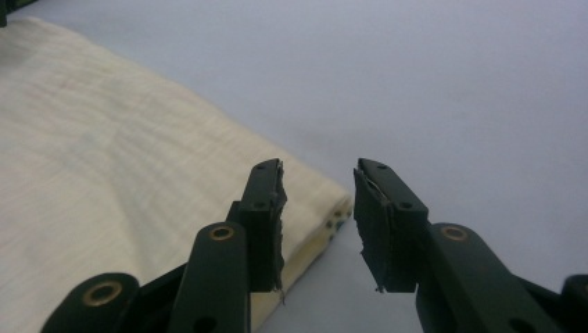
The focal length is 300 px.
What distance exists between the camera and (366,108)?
0.605ft

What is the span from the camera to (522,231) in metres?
0.132

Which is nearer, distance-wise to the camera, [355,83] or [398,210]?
[398,210]

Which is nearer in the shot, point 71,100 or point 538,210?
point 538,210

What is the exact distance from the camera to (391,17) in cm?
24.3

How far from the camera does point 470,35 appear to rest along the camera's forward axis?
219 millimetres

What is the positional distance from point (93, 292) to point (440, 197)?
141 mm

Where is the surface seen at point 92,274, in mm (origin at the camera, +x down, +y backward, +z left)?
(50, -141, 95)

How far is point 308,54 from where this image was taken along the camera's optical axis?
0.223 meters

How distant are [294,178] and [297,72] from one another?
0.340 ft

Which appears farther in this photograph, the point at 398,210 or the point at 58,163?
the point at 58,163

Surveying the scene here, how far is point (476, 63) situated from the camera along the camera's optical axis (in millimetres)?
201

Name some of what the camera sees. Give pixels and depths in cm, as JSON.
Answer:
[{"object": "cloth", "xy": [104, 188], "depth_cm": 16.9}]

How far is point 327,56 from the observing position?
0.722 feet

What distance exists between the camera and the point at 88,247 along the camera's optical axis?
149 millimetres

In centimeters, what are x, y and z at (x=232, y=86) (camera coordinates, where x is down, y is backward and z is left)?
(-5.6, -20.9, 4.2)

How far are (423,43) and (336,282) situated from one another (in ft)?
0.601

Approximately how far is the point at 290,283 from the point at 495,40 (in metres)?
0.219
